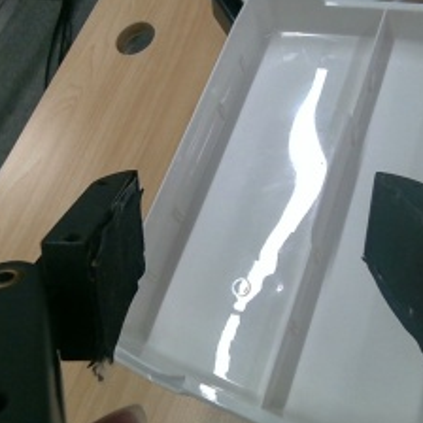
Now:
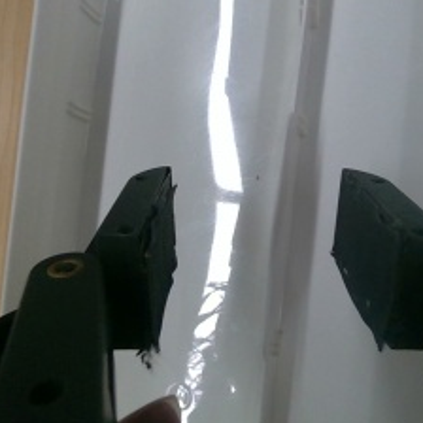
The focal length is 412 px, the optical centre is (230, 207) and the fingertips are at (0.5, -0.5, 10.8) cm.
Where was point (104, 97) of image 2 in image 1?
[238, 108]
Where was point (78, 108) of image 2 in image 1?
[223, 108]
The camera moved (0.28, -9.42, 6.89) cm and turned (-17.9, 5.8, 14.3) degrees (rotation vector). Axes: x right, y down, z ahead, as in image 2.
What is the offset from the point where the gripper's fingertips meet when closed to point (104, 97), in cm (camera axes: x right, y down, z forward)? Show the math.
In image 1: (238, 108)
Lens distortion: small
Corrected for the turn = (238, 108) rotated by (17.9, -5.8, -14.3) degrees = (148, -38)
Shift in y = -38 - 97 = -135 px
Pixels from centre = -38 - 207 = -245 px
Depth = (focal length * move down - pixels from centre * move ahead) / shift = (412 * (-9.42) - (-245) * 6.89) / (-135) = (-3881.04 - (-1688.05)) / (-135) = -2192.99 / (-135) = 16.2 cm
Right of the camera = (x - centre x) * depth / focal length = (104 - 230) * 16.2 / 412 = -5.0 cm
Down from the camera = (y - centre y) * depth / focal length = (97 - 207) * 16.2 / 412 = -4.3 cm
From the fingertips = (right, down, depth) - fingertips = (-5.0, -4.3, 16.2) - (0.5, -0.5, 10.8) = (-5.5, -3.8, 5.4) cm
Between the fingers? no
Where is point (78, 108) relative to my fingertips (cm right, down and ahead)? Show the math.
In image 1: (223, 108)
Lens distortion: small
Corrected for the turn = (223, 108) rotated by (17.9, -5.8, -14.3) degrees = (132, -34)
Shift in y = -34 - 108 = -142 px
Pixels from centre = -34 - 207 = -241 px
Depth = (focal length * move down - pixels from centre * move ahead) / shift = (412 * (-9.42) - (-241) * 6.89) / (-142) = (-3881.04 - (-1660.49)) / (-142) = -2220.55 / (-142) = 15.6 cm
Right of the camera = (x - centre x) * depth / focal length = (78 - 230) * 15.6 / 412 = -5.8 cm
Down from the camera = (y - centre y) * depth / focal length = (108 - 207) * 15.6 / 412 = -3.7 cm
From the fingertips = (right, down, depth) - fingertips = (-5.8, -3.7, 15.6) - (0.5, -0.5, 10.8) = (-6.3, -3.2, 4.8) cm
Between the fingers? no
